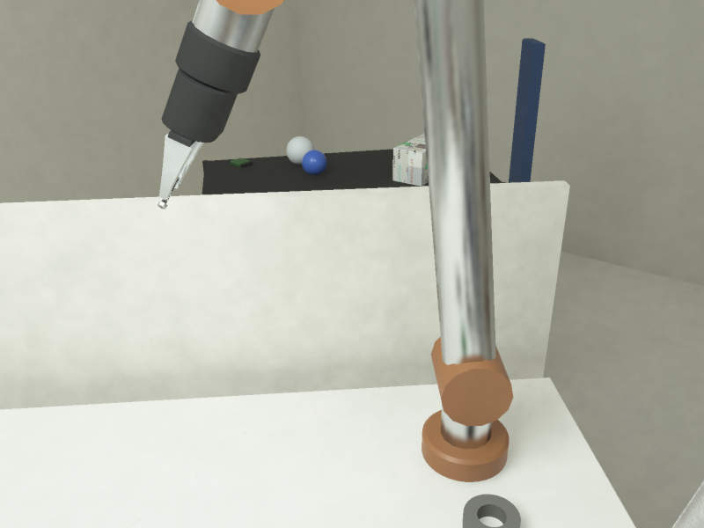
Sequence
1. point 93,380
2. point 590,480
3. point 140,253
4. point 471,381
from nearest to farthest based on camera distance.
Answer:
1. point 471,381
2. point 590,480
3. point 140,253
4. point 93,380

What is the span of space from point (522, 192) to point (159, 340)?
55.5 cm

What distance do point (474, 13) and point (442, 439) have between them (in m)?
0.494

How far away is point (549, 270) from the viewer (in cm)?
95.6

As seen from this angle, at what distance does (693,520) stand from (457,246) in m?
0.361

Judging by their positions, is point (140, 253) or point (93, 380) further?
point (93, 380)

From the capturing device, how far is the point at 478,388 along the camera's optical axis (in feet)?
2.426

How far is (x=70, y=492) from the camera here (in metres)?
0.790

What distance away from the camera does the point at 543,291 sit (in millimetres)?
971

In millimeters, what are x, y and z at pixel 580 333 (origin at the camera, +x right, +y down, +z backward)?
(850, 260, -2456)

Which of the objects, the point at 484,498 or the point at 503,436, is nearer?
the point at 484,498

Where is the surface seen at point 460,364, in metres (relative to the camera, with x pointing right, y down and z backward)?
(0.122, 0.113, -0.743)

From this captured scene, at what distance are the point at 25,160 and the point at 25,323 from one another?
1.766m

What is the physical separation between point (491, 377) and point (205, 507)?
362mm

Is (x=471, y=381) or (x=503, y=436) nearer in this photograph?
(x=471, y=381)

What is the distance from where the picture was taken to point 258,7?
21.62 inches

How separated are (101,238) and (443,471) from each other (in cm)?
53.4

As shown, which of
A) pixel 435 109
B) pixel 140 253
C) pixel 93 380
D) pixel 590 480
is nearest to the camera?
pixel 435 109

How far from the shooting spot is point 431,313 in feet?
3.195

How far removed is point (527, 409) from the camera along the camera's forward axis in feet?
3.000

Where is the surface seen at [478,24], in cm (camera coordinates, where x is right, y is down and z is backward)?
(11.2, -21.3, -58.7)

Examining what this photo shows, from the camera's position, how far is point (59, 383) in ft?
3.210

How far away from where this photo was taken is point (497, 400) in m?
0.748
